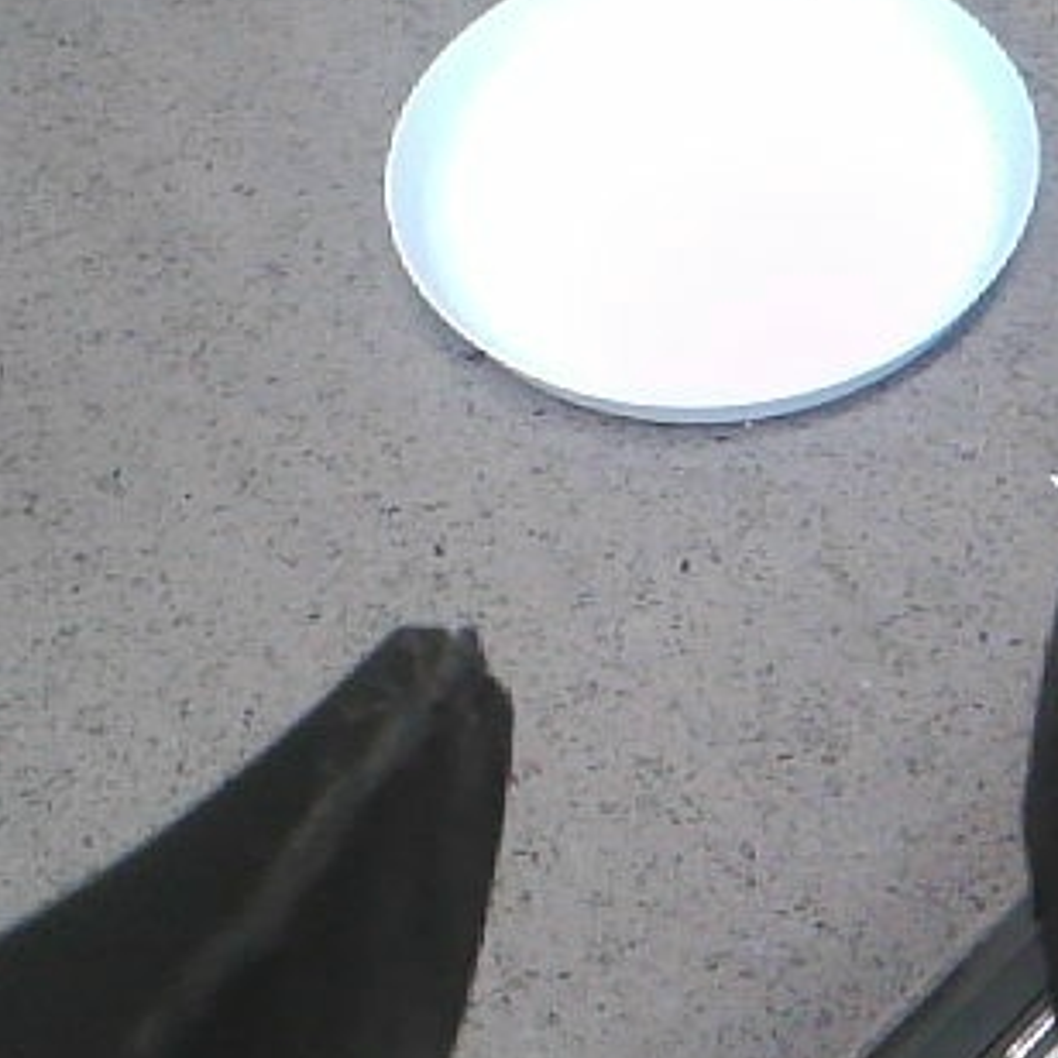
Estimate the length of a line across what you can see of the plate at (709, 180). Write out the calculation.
Physical size ≈ 18.1 cm
Edge pixels: (386, 180), (1035, 180)
Apparent size = 1035 - 386 = 649 px
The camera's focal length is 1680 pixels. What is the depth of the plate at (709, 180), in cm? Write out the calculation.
Distance from the camera = focal length * physical size / apparent size = 1680 * 18.1 / 649 = 46.9 cm
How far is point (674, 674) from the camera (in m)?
0.394
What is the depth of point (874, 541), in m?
0.414
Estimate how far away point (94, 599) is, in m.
0.415
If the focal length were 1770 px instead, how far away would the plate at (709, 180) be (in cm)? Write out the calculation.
Distance from the camera = focal length * physical size / apparent size = 1770 * 18.1 / 649 = 49.4 cm
